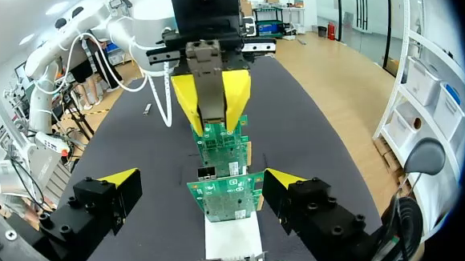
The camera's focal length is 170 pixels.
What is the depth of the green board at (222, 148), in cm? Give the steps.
Real size ≈ 6.4 cm
Edge pixels: (199, 153), (246, 144)
Size in pixels = sqrt((246 - 199)^2 + (153 - 144)^2) = 48 px
Depth = focal length * real size / size in pixels = 170 * 6.4 / 48 = 22.7 cm
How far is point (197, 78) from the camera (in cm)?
7.8
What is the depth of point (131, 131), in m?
0.445
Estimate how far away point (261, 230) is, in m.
0.196
